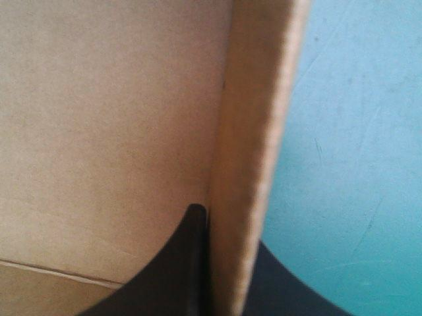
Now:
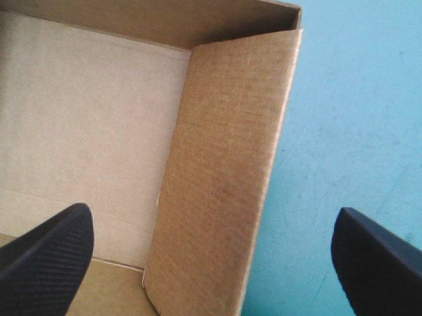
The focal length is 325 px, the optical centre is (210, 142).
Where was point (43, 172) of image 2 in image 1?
out of view
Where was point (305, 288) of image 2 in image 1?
[343, 237]
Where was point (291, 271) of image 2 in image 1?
[324, 216]
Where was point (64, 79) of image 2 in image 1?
out of view
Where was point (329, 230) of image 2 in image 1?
[381, 158]
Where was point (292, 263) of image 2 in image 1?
[325, 206]
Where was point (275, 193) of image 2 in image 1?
[303, 108]
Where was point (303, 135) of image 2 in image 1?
[349, 12]
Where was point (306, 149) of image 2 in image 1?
[352, 35]
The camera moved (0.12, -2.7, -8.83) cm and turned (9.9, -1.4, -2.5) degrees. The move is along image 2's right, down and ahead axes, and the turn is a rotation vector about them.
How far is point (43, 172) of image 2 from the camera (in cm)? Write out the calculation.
In image 1: out of view, so can't triangulate
Estimated depth ≈ 26.7 cm
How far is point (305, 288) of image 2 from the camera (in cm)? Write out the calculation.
In image 1: (343, 237)
Lens distortion: small
With the camera's turn undone = (343, 237) rotated by (-9.9, 1.4, 2.5) degrees = (356, 310)
Shift in x = 356 - 305 = 51 px
Pixels from centre = 356 - 210 = 146 px
Depth = (focal length · move right - pixels from centre · move ahead) / shift = (325 · 0.12 - 146 · (-8.83)) / 51 = (39 - (-1289.18)) / 51 = 1328.18 / 51 = 26.0 cm
